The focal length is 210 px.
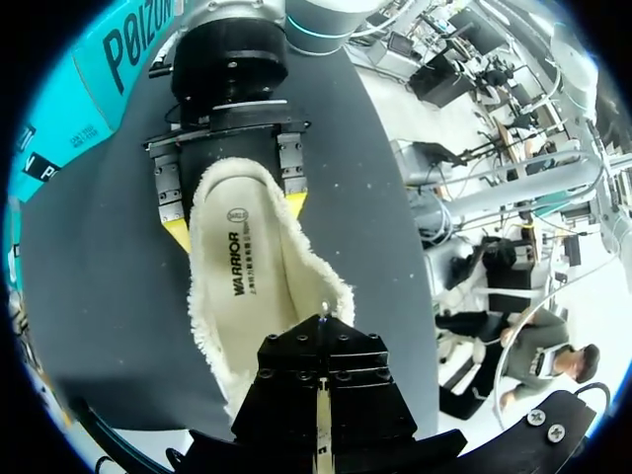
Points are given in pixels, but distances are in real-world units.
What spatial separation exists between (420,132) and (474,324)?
1.55m

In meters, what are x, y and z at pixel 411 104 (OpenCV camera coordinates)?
(0.849, -1.323, 1.526)

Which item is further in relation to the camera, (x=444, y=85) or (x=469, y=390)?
(x=444, y=85)

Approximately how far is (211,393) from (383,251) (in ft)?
0.82

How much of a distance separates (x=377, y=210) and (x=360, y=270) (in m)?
0.07

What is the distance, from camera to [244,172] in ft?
0.51

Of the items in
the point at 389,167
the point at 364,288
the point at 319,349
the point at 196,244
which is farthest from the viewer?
the point at 389,167

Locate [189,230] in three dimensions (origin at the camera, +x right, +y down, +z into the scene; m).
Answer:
(-0.101, -0.010, 0.136)

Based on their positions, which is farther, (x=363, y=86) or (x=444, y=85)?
(x=444, y=85)

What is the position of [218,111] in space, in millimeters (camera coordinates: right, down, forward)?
(-76, -97, 117)

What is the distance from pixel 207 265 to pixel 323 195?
0.442 feet

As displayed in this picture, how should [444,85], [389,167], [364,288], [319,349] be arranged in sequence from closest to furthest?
1. [319,349]
2. [364,288]
3. [389,167]
4. [444,85]

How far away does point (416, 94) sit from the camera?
5.138 ft

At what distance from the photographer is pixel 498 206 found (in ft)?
2.22

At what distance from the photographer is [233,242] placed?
15.7 centimetres

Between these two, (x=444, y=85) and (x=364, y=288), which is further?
(x=444, y=85)

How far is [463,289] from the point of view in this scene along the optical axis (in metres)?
1.45

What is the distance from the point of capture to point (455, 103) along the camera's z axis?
2.08 meters

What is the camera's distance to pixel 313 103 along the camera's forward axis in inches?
9.04

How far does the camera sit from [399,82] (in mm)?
1473

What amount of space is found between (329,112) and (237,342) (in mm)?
281

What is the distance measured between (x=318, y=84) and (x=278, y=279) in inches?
10.70

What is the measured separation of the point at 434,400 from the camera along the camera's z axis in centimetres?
26.5
